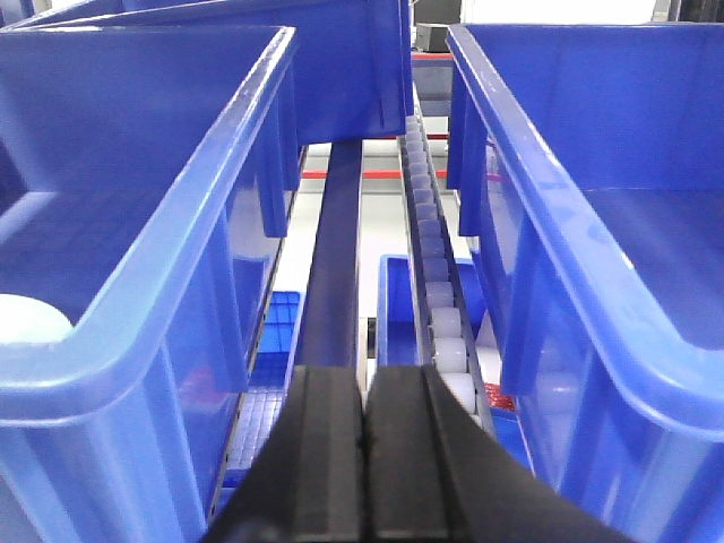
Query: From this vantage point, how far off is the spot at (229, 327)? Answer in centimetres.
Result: 30.2cm, roughly.
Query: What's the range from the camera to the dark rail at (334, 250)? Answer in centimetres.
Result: The camera is 48.7cm from the dark rail at (334, 250).
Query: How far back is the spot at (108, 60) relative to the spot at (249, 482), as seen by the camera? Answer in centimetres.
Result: The gap is 46.7cm.
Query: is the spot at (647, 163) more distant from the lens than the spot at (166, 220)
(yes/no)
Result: Yes.
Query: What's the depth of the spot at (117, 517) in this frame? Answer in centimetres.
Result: It's about 18.9cm away.
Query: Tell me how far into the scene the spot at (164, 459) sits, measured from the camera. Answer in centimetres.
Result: 22.1cm.
